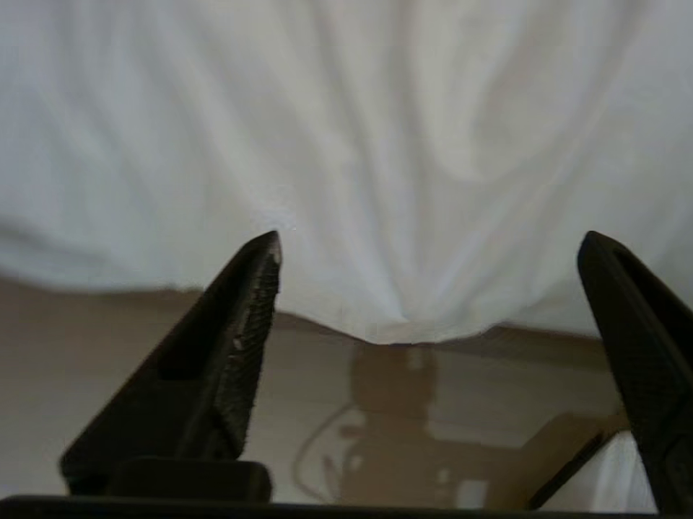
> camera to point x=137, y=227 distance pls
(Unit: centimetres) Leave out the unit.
36.2
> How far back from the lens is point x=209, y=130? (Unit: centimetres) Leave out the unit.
32.6
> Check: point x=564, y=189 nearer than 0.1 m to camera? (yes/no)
no
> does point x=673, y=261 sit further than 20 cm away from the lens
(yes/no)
yes
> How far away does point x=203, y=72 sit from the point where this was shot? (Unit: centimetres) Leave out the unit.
32.4
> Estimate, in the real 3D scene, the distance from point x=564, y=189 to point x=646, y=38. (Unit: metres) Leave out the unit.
0.097
